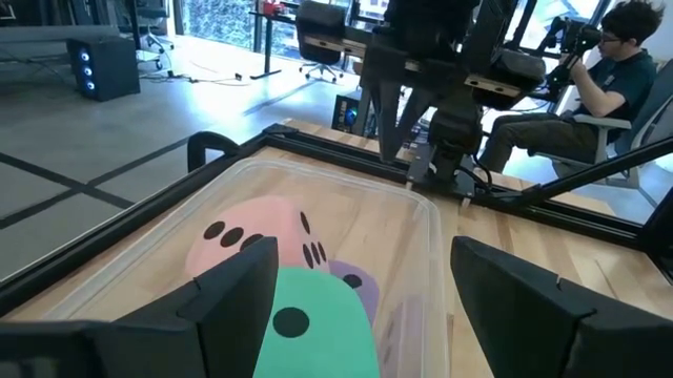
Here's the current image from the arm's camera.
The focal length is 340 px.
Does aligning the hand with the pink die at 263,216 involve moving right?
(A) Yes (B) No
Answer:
B
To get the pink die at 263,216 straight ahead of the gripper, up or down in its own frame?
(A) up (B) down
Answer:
B
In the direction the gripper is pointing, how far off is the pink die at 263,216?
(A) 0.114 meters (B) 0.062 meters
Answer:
A
